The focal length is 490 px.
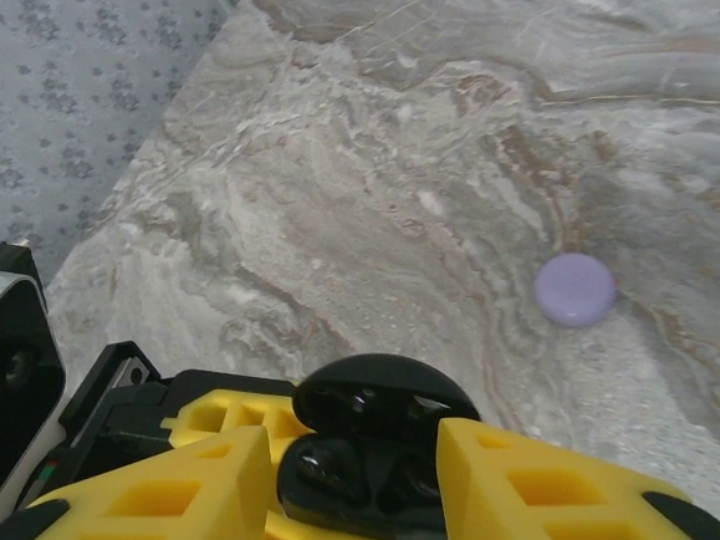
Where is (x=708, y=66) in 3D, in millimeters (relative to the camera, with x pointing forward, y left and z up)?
(365, -261, 153)

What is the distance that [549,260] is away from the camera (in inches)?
13.88

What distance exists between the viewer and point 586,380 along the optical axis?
31.2 cm

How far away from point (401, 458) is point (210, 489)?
0.064 metres

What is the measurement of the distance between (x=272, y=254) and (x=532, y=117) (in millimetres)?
262

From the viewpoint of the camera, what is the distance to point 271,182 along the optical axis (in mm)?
508

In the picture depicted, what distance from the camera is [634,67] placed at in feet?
1.279

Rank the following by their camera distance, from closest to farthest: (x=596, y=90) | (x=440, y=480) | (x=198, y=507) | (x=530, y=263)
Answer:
(x=198, y=507)
(x=440, y=480)
(x=530, y=263)
(x=596, y=90)

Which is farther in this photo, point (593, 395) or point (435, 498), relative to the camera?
point (593, 395)

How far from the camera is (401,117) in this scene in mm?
471

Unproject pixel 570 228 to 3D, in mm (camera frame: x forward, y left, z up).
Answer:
(357, -153, 31)

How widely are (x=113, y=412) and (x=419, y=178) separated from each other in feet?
1.110

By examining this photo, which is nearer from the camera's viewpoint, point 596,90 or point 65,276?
point 596,90

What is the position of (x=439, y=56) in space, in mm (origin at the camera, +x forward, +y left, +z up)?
(484, -80, 214)

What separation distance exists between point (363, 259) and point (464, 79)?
0.659 feet

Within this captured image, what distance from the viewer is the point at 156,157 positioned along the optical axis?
61.7cm

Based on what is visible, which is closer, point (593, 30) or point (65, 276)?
point (593, 30)

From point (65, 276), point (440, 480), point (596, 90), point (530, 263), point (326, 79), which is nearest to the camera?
point (440, 480)

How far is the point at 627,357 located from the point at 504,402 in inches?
3.19

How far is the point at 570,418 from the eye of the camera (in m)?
0.306

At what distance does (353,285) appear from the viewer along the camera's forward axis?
41.2 centimetres

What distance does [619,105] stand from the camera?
38.1cm

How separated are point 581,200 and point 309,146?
10.76 inches
